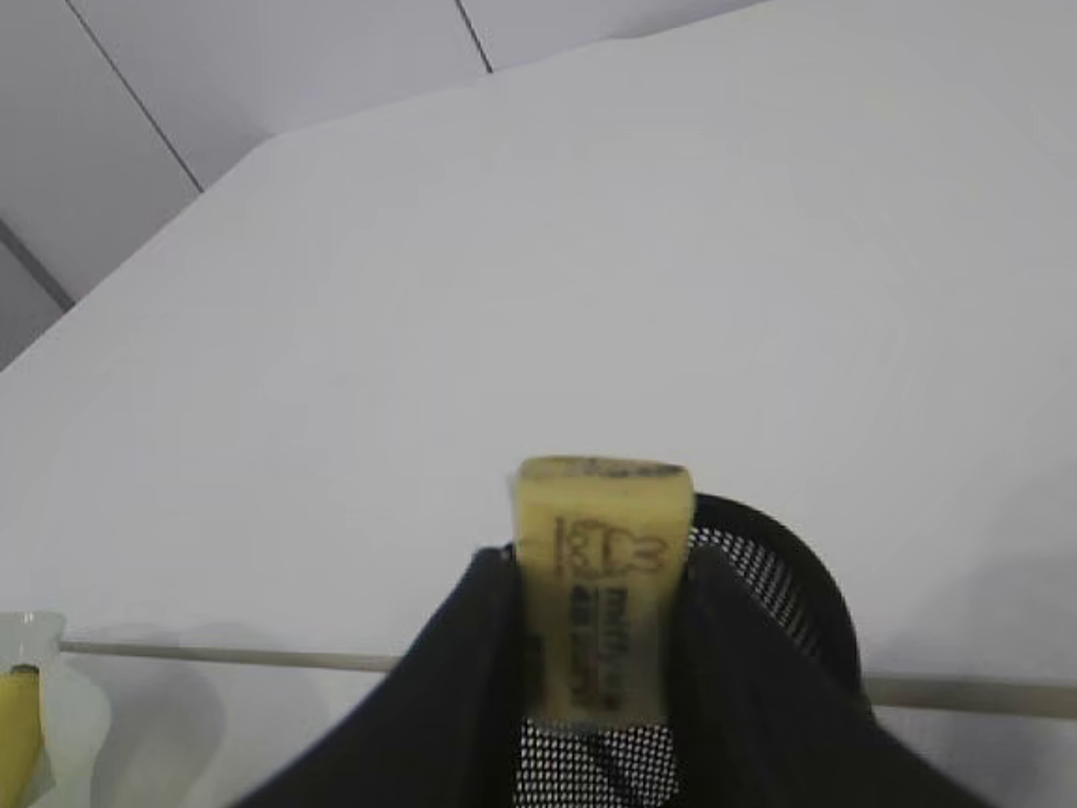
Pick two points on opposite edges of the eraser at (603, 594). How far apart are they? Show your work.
Actual size: about 3.3 cm
Endpoints: (603, 459), (603, 728)
Apparent size = 728 - 459 = 269 px
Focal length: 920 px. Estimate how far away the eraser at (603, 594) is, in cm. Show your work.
Distance = focal length * actual size / apparent size = 920 * 3.3 / 269 = 11.3 cm
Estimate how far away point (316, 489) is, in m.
0.43
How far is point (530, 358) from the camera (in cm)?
44.2
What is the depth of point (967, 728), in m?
0.23
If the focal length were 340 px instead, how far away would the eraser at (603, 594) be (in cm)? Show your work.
Distance = focal length * actual size / apparent size = 340 * 3.3 / 269 = 4.2 cm
